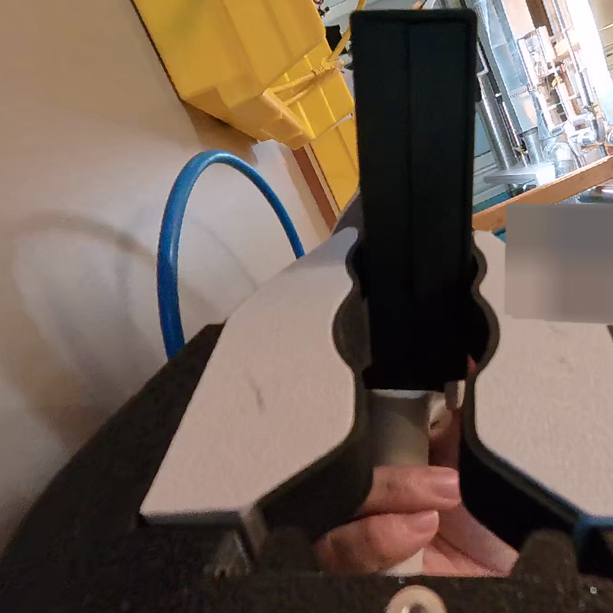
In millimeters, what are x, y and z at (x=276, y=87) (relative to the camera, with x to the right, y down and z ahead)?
(-23, -198, 454)

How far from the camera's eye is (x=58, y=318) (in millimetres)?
158

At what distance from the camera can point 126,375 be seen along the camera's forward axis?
6.86 inches

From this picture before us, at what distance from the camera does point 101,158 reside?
0.218 m

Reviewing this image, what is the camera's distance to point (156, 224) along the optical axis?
23.6 cm

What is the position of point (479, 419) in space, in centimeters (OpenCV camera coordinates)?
(2.6, 1.7, 7.2)

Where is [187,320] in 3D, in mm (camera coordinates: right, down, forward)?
(-45, 5, 224)

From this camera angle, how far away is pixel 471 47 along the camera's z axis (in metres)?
0.088

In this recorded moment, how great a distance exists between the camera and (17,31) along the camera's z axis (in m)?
0.201

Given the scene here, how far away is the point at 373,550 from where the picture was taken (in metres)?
0.160

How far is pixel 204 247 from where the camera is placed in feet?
0.899

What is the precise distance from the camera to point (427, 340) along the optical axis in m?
0.116
